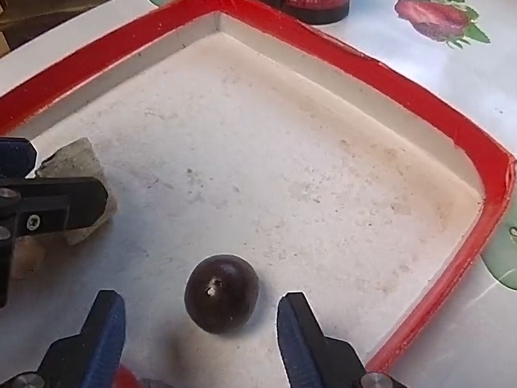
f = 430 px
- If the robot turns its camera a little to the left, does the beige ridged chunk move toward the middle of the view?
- Yes.
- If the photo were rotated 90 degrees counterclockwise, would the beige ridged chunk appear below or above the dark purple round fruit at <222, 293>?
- Below.
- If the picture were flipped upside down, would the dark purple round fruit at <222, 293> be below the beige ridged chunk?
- No.
